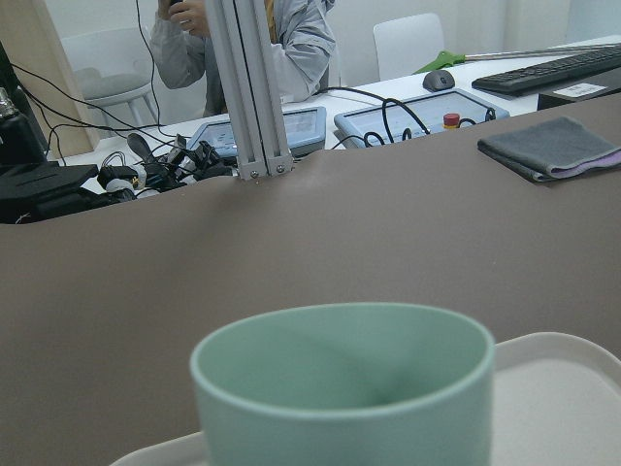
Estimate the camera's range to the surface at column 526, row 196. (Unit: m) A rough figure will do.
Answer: about 0.45 m
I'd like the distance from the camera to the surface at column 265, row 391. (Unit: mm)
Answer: about 168 mm
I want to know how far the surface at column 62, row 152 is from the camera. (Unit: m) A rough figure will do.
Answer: about 1.09 m
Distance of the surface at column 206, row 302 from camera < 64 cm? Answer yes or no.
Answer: yes
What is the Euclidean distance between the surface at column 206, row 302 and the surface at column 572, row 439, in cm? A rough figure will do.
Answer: about 27 cm
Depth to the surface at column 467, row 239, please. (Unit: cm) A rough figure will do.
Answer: about 40 cm
